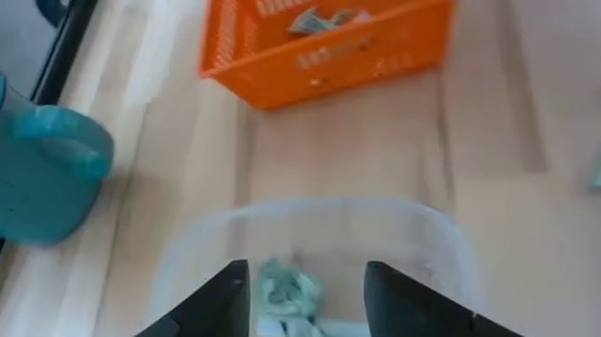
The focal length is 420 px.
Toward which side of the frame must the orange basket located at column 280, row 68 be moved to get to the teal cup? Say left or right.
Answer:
Left
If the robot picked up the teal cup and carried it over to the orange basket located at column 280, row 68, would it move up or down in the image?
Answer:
Up
